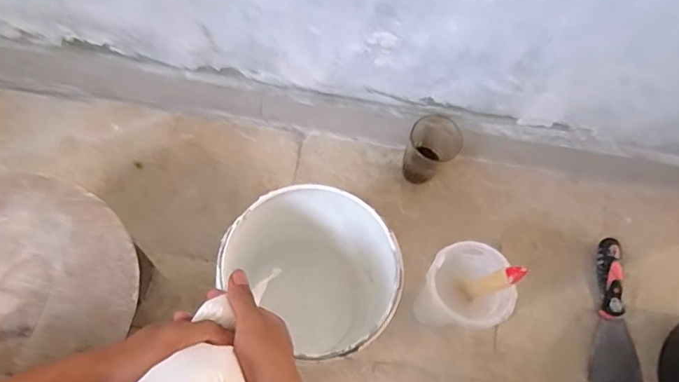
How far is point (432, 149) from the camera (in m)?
0.690
